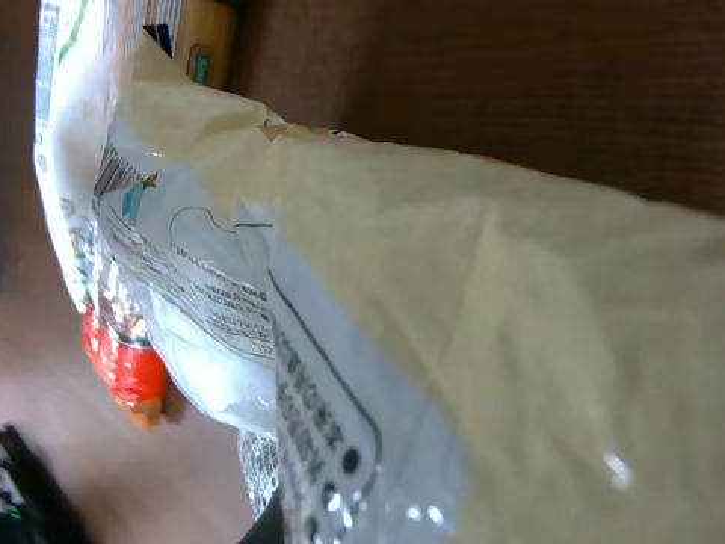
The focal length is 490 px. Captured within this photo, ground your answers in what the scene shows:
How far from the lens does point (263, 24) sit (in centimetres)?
21.3

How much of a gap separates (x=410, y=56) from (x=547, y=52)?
47 millimetres

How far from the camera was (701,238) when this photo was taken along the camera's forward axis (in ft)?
0.35

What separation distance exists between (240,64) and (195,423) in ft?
0.65

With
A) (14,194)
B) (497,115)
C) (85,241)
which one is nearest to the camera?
(497,115)

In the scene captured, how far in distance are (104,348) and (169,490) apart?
107mm

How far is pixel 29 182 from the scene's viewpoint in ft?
1.55

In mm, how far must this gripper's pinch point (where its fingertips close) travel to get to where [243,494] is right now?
190

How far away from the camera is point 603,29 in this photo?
12.4 cm

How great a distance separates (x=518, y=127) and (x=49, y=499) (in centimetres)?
58.3

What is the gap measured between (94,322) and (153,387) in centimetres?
5.5

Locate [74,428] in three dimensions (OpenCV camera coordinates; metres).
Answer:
(-0.262, 0.142, 0.440)

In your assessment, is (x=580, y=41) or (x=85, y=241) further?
(x=85, y=241)

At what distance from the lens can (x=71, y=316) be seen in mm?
417

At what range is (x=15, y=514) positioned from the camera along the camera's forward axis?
18.74 inches

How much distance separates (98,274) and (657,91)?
268mm

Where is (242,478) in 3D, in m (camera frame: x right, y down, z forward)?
(-0.063, 0.108, 0.255)

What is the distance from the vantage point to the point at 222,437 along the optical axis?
264 mm

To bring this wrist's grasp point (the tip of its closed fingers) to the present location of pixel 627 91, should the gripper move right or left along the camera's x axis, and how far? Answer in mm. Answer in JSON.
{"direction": "right", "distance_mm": 67}

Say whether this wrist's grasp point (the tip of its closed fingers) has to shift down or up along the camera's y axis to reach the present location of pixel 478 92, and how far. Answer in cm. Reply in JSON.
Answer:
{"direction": "up", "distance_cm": 8.8}

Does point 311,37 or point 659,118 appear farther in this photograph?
point 311,37

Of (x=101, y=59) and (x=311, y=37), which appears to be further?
(x=101, y=59)

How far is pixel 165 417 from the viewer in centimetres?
31.0

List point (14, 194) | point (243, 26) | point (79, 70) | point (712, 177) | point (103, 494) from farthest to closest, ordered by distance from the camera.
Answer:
point (14, 194) > point (103, 494) > point (79, 70) > point (243, 26) > point (712, 177)

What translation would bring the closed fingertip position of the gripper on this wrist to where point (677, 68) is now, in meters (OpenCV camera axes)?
(0.075, -0.082, 0.019)

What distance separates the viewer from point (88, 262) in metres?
0.28

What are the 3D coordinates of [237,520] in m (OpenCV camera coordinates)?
(-0.067, 0.134, 0.262)
